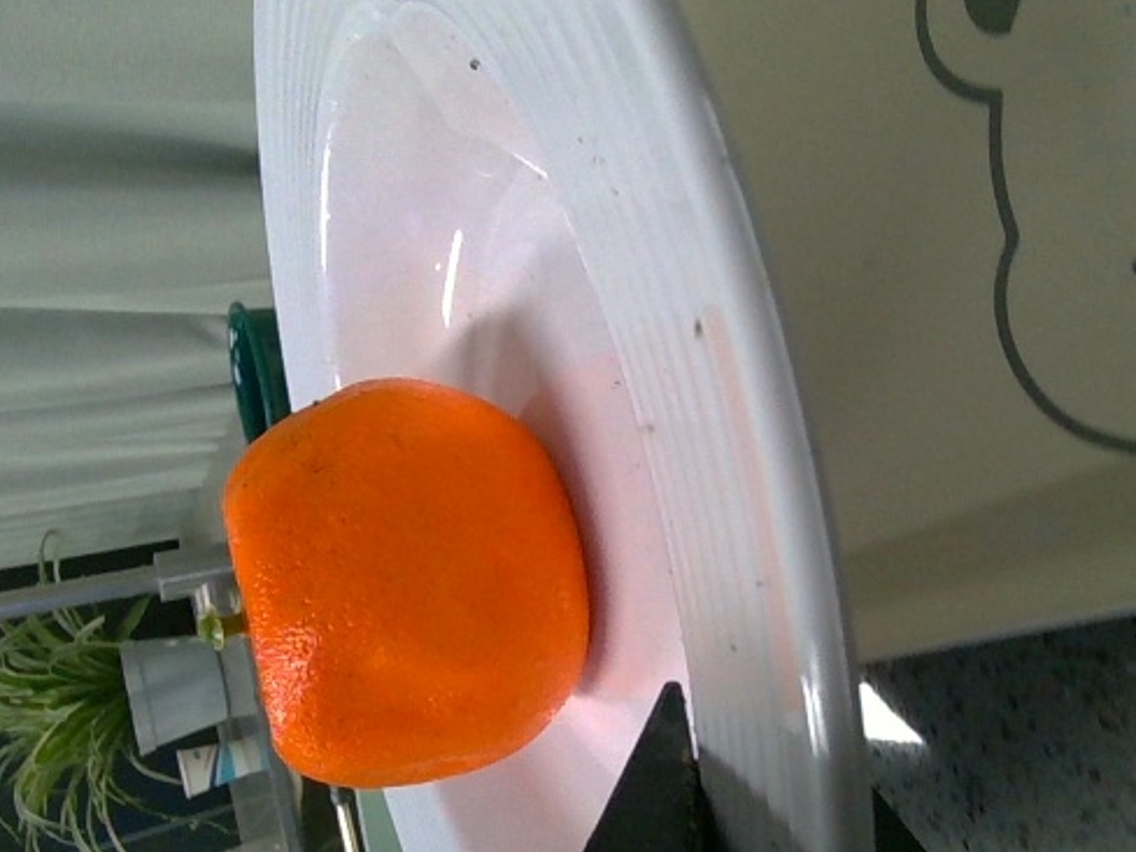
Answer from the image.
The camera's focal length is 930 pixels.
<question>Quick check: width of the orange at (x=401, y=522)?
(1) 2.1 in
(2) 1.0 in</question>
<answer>(1) 2.1 in</answer>
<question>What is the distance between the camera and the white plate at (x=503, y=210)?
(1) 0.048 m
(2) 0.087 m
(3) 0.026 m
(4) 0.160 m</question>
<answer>(4) 0.160 m</answer>
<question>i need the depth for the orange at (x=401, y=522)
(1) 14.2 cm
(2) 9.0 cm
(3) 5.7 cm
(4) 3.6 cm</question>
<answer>(1) 14.2 cm</answer>
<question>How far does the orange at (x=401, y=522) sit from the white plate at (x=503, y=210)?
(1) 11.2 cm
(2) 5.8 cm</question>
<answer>(2) 5.8 cm</answer>
